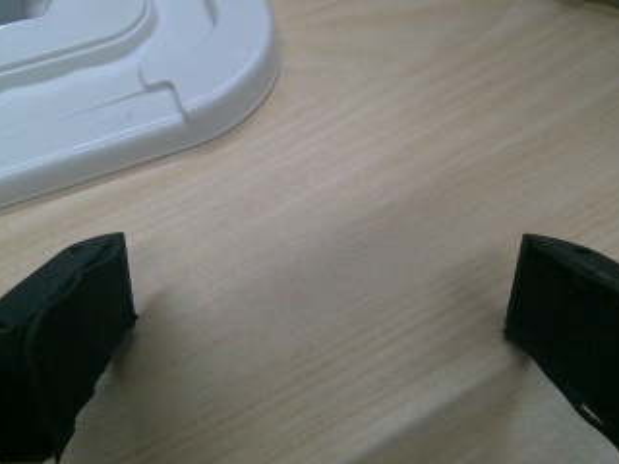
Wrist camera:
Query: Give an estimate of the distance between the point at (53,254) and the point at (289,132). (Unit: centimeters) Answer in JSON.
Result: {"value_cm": 7.3}
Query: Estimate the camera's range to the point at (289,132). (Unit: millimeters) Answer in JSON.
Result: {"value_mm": 125}
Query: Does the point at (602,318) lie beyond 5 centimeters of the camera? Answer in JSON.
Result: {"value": true}
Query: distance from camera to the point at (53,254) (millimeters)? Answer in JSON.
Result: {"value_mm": 104}
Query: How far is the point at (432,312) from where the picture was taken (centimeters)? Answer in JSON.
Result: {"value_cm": 10.3}
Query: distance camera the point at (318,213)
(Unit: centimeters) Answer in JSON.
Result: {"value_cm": 11.3}
